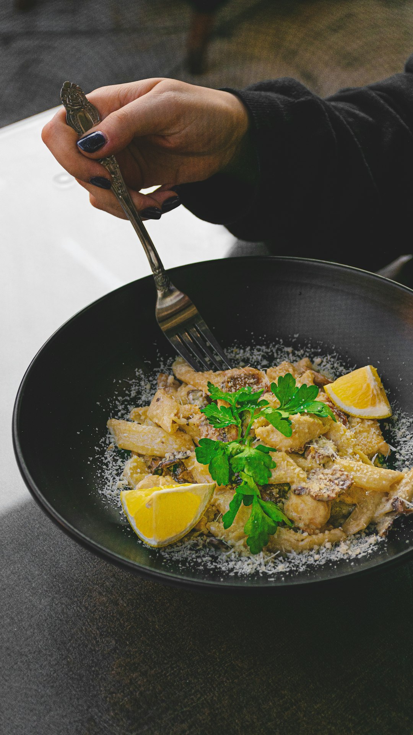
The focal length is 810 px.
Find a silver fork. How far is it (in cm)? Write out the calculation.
Location: (168, 295)
Edge pixels: (65, 82), (208, 368)
Size in the image = sqrt((208 - 65)**2 + (368 - 82)**2) = 320 px
Physical size ~ 21.2 cm
Depth = focal length * physical size / size in the image = 810 * 21.2 / 320 = 53.7 cm
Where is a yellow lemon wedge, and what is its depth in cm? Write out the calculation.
Location: (166, 511)
Edge pixels: (129, 520), (210, 499)
Size in the image = sqrt((210 - 129)**2 + (520 - 499)**2) = 84 px
Physical size ~ 4.4 cm
Depth = focal length * physical size / size in the image = 810 * 4.4 / 84 = 42.4 cm
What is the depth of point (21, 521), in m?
0.483
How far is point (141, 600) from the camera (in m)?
0.439
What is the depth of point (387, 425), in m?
0.494
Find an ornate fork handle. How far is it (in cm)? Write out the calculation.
Location: (81, 126)
Edge pixels: (65, 82), (169, 290)
Size in the image = sqrt((169 - 65)**2 + (290 - 82)**2) = 233 px
Physical size ~ 14.8 cm
Depth = focal length * physical size / size in the image = 810 * 14.8 / 233 = 51.5 cm
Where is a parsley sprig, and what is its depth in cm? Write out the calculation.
Location: (248, 455)
Edge pixels: (251, 552), (282, 376)
Size in the image = sqrt((282 - 251)**2 + (552 - 376)**2) = 179 px
Physical size ~ 9.8 cm
Depth = focal length * physical size / size in the image = 810 * 9.8 / 179 = 44.3 cm
